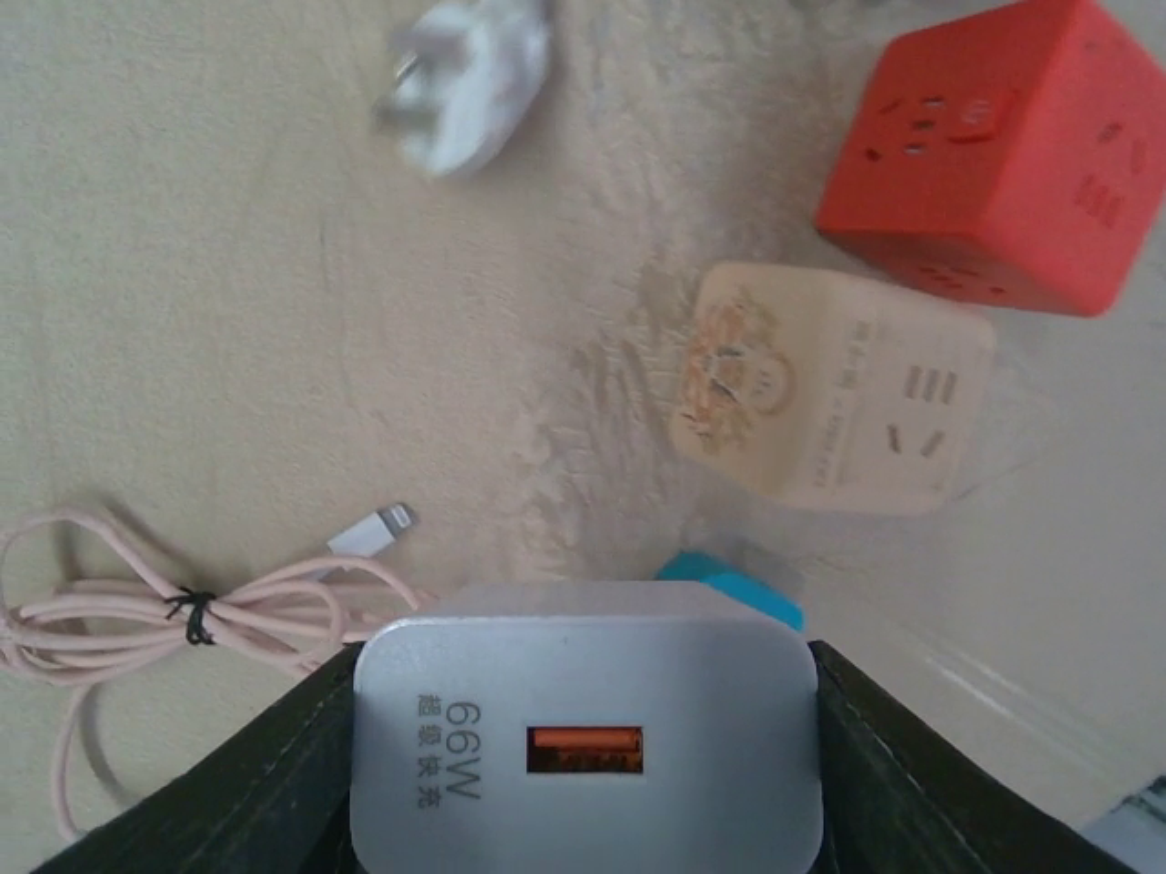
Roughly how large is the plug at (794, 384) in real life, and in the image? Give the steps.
Real size ~ 7.5 cm
Edge pixels: (685, 360), (971, 424)
Size in pixels = sqrt((971 - 685)**2 + (424 - 360)**2) = 293 px
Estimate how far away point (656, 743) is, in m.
0.078
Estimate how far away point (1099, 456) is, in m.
0.307
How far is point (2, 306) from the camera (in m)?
0.144
